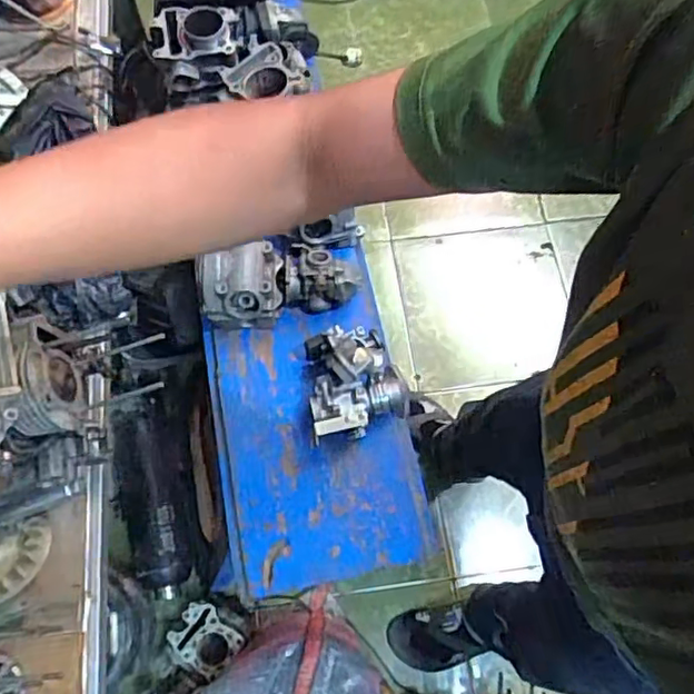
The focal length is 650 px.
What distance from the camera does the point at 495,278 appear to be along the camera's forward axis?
58.37 inches

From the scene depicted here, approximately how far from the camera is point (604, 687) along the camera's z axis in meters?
0.71

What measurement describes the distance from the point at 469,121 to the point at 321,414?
637mm

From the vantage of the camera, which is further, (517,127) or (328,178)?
(328,178)

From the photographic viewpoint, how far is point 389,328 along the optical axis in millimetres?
1508

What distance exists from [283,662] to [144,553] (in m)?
0.33

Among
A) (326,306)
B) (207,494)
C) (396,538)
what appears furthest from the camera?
(207,494)

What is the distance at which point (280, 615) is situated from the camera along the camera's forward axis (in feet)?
4.09

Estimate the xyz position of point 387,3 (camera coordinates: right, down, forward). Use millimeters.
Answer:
(110, -930, 1768)

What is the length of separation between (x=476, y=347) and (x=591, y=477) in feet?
3.69

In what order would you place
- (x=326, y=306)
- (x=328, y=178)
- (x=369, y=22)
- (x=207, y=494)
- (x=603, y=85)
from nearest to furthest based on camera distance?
(x=603, y=85), (x=328, y=178), (x=326, y=306), (x=207, y=494), (x=369, y=22)

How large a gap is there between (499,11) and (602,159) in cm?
175.2

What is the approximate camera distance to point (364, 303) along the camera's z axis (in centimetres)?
98.3

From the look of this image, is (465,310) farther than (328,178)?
Yes

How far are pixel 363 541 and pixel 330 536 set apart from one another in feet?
0.15

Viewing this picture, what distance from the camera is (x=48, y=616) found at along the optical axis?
2.681ft

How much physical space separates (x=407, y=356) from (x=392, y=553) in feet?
2.22

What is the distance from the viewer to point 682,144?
9.67 inches

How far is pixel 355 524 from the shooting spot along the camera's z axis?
887mm

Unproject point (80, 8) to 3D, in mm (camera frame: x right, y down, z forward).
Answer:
(-468, -595, 1147)

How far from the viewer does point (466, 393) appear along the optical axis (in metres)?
1.46

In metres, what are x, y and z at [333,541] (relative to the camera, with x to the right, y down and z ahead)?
(-0.019, 0.265, 0.890)
